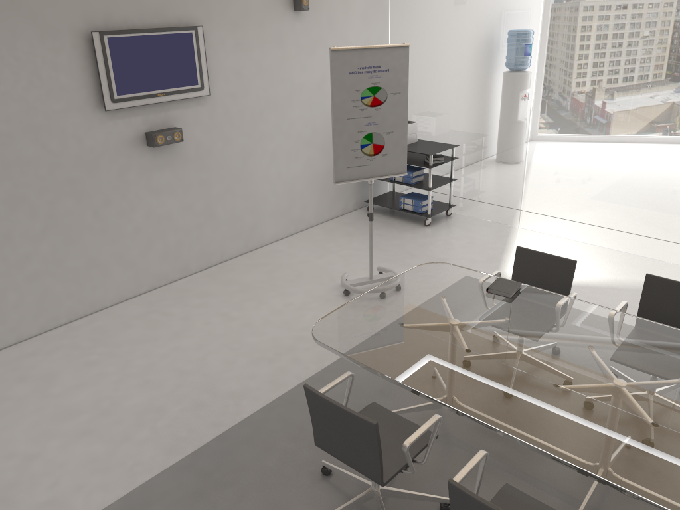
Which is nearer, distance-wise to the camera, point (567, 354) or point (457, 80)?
point (567, 354)

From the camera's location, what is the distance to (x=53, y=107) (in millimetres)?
4403

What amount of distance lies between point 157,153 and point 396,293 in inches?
106

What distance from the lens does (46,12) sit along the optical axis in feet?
13.8

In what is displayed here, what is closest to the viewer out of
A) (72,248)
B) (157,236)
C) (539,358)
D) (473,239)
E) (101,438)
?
(539,358)

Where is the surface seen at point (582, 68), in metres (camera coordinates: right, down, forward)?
(2.35, -1.80, 5.69)

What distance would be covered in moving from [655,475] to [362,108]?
131 inches

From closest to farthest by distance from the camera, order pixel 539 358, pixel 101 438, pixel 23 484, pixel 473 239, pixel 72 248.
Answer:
1. pixel 539 358
2. pixel 23 484
3. pixel 101 438
4. pixel 72 248
5. pixel 473 239

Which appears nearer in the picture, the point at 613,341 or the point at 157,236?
the point at 613,341

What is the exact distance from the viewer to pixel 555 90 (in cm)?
593

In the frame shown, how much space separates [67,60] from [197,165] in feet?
4.73

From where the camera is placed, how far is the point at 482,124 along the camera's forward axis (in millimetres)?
6589

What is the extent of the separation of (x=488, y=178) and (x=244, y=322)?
3.44 metres

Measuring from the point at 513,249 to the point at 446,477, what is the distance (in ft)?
11.1

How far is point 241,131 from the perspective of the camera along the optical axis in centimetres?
576

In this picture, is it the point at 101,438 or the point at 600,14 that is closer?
the point at 101,438

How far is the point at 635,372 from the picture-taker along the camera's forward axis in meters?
2.83

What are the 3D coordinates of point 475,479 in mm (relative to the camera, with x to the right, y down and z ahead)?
(732, 1214, 3191)

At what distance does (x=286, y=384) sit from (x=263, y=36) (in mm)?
3444

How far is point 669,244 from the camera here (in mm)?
5660

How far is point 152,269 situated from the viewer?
5.40 m

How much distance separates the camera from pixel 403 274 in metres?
3.92

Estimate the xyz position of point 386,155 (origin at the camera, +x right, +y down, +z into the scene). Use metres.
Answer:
(0.38, -0.83, 4.90)
